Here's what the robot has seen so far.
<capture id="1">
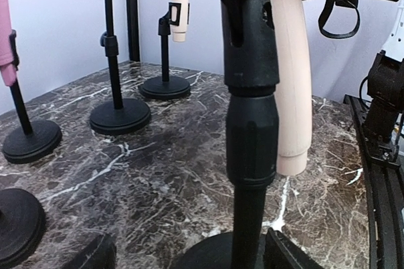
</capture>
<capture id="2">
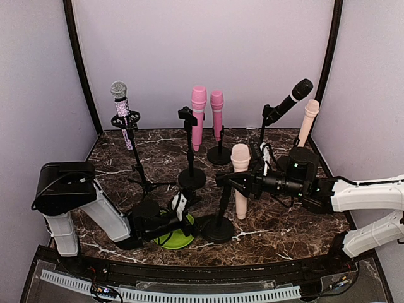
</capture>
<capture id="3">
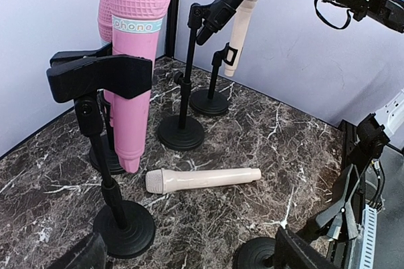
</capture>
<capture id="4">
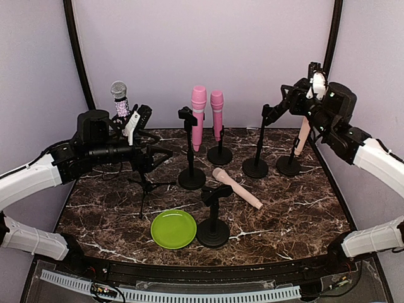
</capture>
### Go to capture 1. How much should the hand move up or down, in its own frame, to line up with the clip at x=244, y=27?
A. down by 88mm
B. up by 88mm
B. up by 88mm

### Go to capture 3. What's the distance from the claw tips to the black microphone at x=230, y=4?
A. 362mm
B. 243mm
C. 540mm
A. 362mm

